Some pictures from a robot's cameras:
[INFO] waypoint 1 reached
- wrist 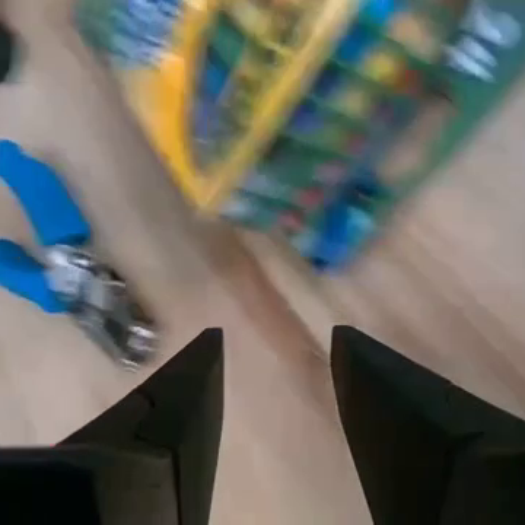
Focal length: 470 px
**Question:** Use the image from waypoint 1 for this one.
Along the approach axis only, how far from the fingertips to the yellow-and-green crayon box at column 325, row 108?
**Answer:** approximately 0.7 centimeters

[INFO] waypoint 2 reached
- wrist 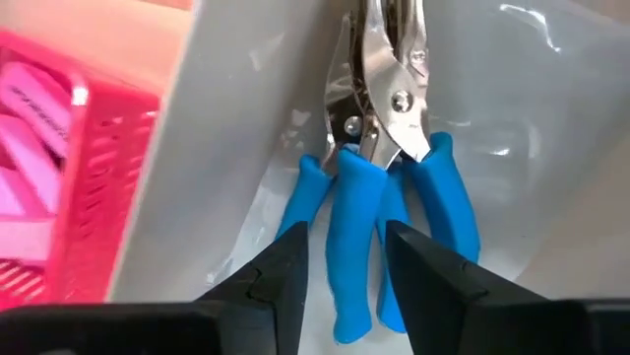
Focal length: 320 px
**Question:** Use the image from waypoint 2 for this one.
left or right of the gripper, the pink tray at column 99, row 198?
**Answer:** left

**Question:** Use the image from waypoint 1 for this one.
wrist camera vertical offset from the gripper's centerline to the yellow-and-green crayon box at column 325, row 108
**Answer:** up 5.2 centimeters

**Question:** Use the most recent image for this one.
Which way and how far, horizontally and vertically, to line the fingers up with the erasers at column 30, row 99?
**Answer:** left 14.7 centimeters and up 3.9 centimeters

